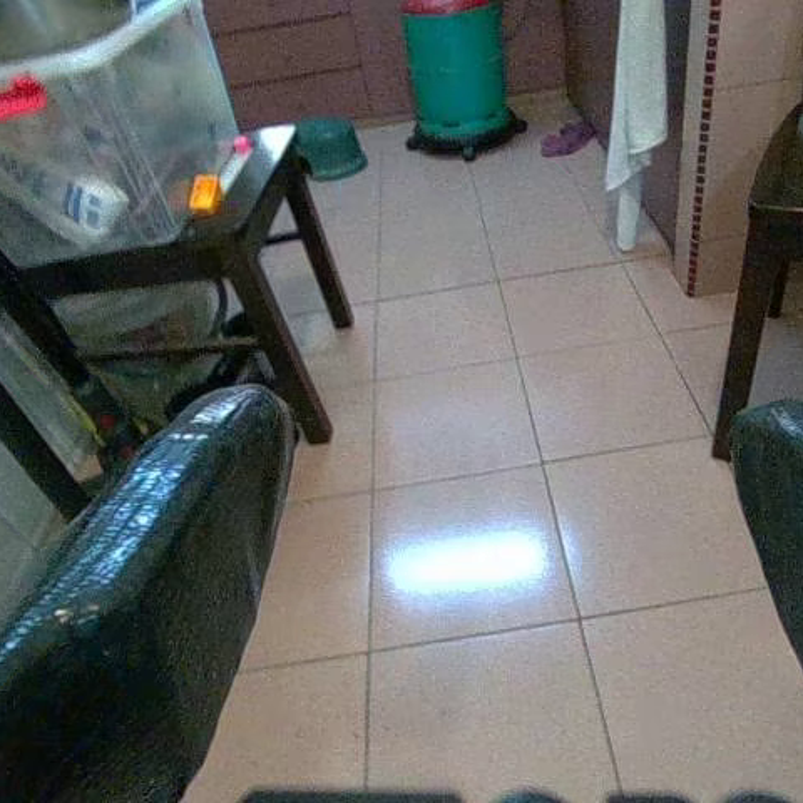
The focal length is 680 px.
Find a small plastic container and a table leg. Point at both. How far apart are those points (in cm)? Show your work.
Small plastic container: pixel (79, 146), depth ≈ 83.2 cm
Table leg: pixel (246, 275), depth ≈ 96.7 cm
Offset in the image plane ≈ 21.0 cm
Depth offset = 96.7 − 83.2 = 13.5 cm
Distance = √(offset in the image plane² + depth offset²) = √(21.0² + 13.5²) = 25.0 cm
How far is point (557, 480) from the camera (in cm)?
107.1
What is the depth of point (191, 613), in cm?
6.8
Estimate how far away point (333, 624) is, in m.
0.946
